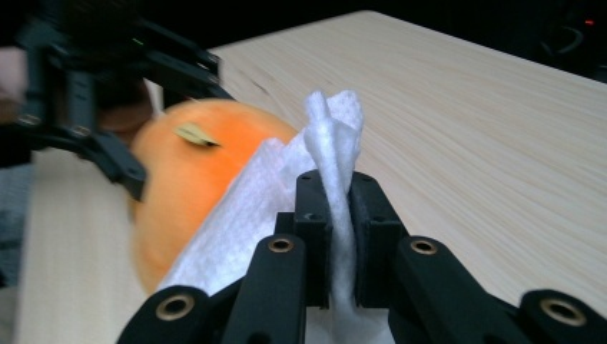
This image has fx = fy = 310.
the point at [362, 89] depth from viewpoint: 39.4 cm
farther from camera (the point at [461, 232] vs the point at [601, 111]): The point at [601, 111]
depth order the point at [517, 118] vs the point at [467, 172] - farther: The point at [517, 118]
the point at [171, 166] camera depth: 14.2 cm
